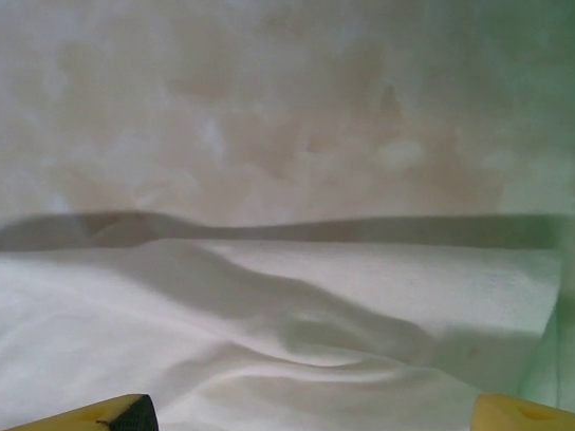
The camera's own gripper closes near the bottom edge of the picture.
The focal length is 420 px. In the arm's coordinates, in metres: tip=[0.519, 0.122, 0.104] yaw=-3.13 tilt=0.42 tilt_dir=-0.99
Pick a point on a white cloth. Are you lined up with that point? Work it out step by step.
White cloth: pixel (345, 345)
Going straight down, the gripper lands at: (359, 319)
Offset right in the image ≈ -0.006 m
Offset up in the image ≈ -0.012 m
Image right, in the arm's axes = (cos(yaw), sin(yaw)) = (cos(-3.13), sin(-3.13)) = (-1.000, -0.012)
Image up, in the arm's axes = (-sin(yaw), cos(yaw)) = (0.012, -1.000)
Move = offset right × image right + offset up × image up = -0.006 × (-1.000, -0.012) + (-0.012) × (0.012, -1.000) = (0.006, 0.012) m
Goal = tip + move = (0.519, 0.122) + (0.006, 0.012) = (0.525, 0.134) m
Distance to move = √(0.006² + 0.012²) = 0.013 m
Lined up (within 0.02 m)? 0.013 < 0.02, so yes
